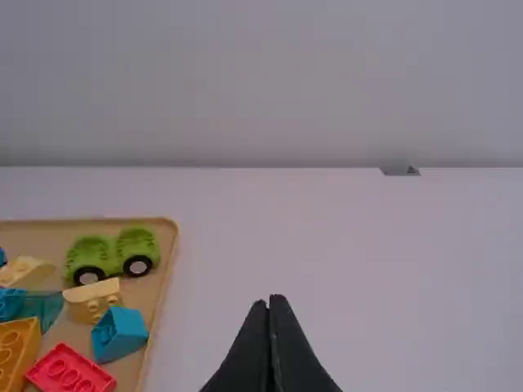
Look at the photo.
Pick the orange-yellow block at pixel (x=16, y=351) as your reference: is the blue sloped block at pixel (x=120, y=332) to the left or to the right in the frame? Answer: right
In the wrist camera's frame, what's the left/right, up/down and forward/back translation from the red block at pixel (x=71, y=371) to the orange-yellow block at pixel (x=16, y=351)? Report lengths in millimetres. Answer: 47 left; 13 up; 7 forward
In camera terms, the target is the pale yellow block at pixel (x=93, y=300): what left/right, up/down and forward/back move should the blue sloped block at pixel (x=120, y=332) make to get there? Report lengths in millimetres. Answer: 36 left; 19 up; 25 forward
